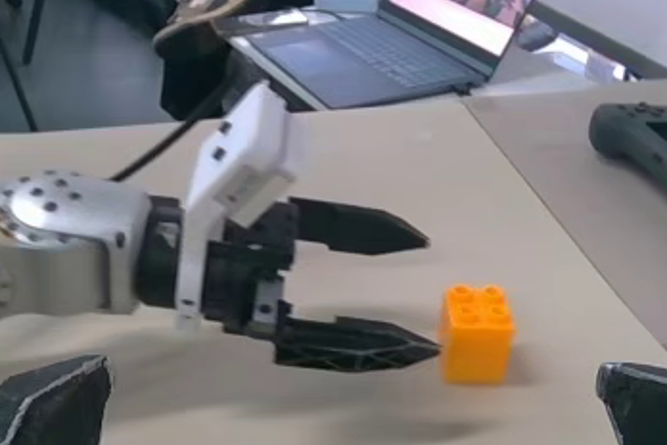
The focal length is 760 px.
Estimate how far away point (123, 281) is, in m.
0.340
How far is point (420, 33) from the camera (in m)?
1.140
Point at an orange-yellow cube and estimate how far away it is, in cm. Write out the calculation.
Location: (476, 319)
Edge pixels: (477, 288), (477, 382)
Apparent size = 382 - 288 = 94 px
True size ≈ 4.7 cm
Distance = focal length · true size / apparent size = 760 · 4.7 / 94 = 38.0 cm
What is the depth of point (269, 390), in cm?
37.7
